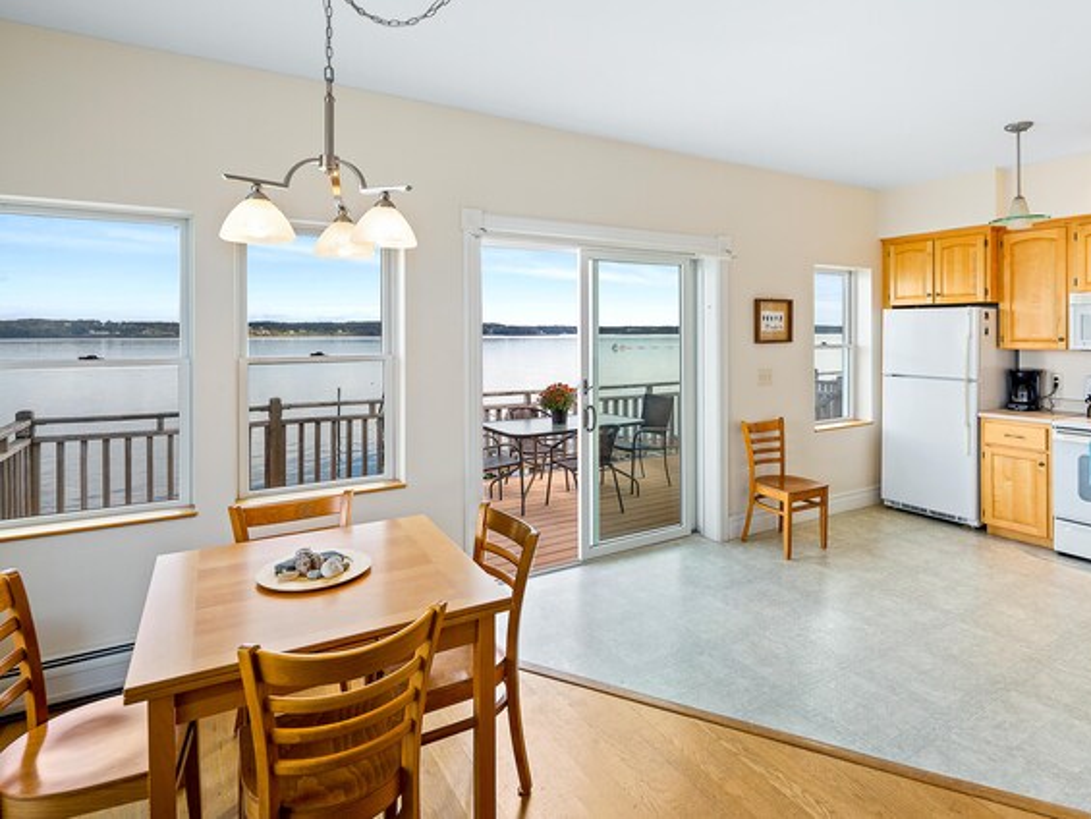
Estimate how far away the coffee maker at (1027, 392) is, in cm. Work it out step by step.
Endpoints: (1024, 368), (1024, 411)
True span ≈ 32.0 cm
Apparent span = 411 − 368 = 43 px
Focal length ≈ 670 px
Depth = focal length × true span / apparent span = 670 × 32.0 / 43 = 498.6 cm
